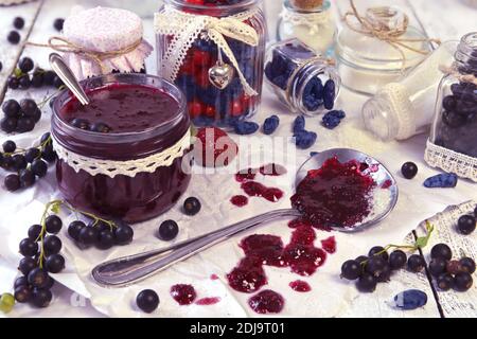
- Give the 3D distance separating the lace ribbon bow at column 202, row 31 and the small glass bottle at column 408, row 99.
- My estimate is 15.7 centimetres.
- Give the 3D distance separating the twine string at column 85, row 51 and the fabric jar cover at column 105, row 40.
- My estimate is 1.7 centimetres.
- Give the 3D distance separating the metal spoon at column 198, row 244 and the glass jar of jam at column 123, row 146.
- My estimate is 7.6 centimetres.
- Give the 3D distance separating the spot at pixel column 100, row 156 and the spot at pixel column 106, row 252.
- My estimate is 6.0 centimetres.
- Give the 3D distance separating the spot at pixel column 303, row 130 and the spot at pixel column 358, row 264.
- My estimate is 15.8 centimetres.
- Depth to the twine string at column 85, row 51, please.
- That's 73.8 centimetres.
- Give me the depth of the glass jar of jam at column 123, row 146.
- The glass jar of jam at column 123, row 146 sits about 66.2 centimetres away.
- Does the small glass bottle at column 408, row 99 appear closer to the camera than the metal spoon at column 198, row 244 in this picture? Answer yes or no.
- No
